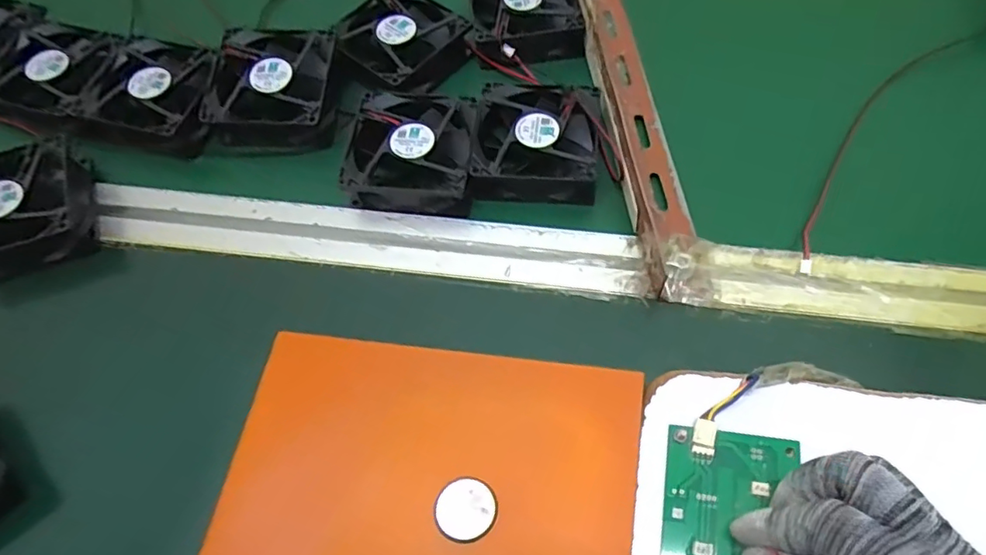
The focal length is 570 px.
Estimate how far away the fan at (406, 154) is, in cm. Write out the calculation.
Opposite edges: (341, 164), (470, 164)
Real size ≈ 8.5 cm
Size in the image = 470 - 341 = 129 px
Depth = focal length × real size / size in the image = 570 × 8.5 / 129 = 37.6 cm
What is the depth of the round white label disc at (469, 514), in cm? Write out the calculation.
Opposite edges: (465, 477), (465, 543)
Real size ≈ 3.2 cm
Size in the image = 543 - 477 = 66 px
Depth = focal length × real size / size in the image = 570 × 3.2 / 66 = 27.6 cm
